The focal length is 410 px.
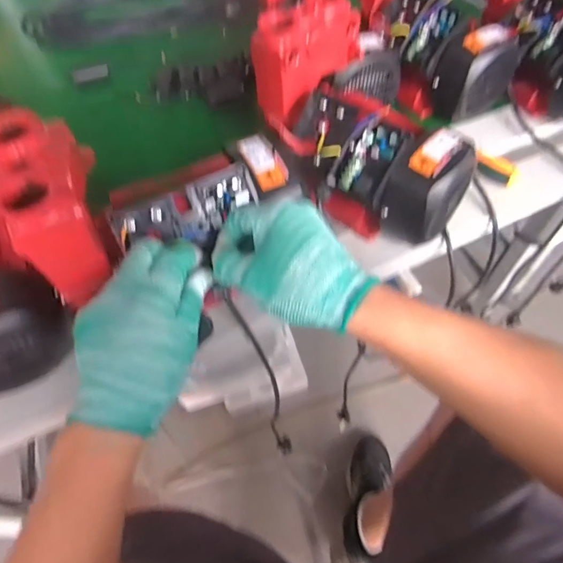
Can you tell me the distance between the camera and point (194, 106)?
66.3 cm

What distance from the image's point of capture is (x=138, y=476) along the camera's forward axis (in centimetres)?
106.9

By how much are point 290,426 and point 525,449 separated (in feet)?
2.808

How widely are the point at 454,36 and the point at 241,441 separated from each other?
0.978 m

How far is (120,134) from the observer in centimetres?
64.5

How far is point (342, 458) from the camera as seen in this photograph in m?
1.041

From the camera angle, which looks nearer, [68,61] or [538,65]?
[538,65]

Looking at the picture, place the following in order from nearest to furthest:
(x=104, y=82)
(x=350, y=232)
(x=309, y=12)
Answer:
(x=309, y=12) < (x=350, y=232) < (x=104, y=82)

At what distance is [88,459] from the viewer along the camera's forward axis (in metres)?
0.294

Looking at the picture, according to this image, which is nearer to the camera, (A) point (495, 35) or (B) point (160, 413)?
(B) point (160, 413)

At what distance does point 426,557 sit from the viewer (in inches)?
17.98

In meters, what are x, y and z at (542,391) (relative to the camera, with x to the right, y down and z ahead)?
(0.165, 0.069, 0.257)

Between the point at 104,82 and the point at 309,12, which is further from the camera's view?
the point at 104,82

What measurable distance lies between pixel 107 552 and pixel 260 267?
0.208 meters

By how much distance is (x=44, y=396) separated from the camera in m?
0.442

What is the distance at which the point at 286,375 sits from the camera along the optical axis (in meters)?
1.093

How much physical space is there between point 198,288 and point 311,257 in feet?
0.361

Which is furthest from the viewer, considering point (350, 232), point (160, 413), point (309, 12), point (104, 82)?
point (104, 82)

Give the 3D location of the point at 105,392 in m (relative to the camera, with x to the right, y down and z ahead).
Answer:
(-0.119, 0.075, 0.298)

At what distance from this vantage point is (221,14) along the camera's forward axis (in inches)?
29.39

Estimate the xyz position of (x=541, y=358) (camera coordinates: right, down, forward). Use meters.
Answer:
(0.169, 0.050, 0.262)

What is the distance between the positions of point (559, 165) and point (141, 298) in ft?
1.853

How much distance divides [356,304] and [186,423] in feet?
3.098
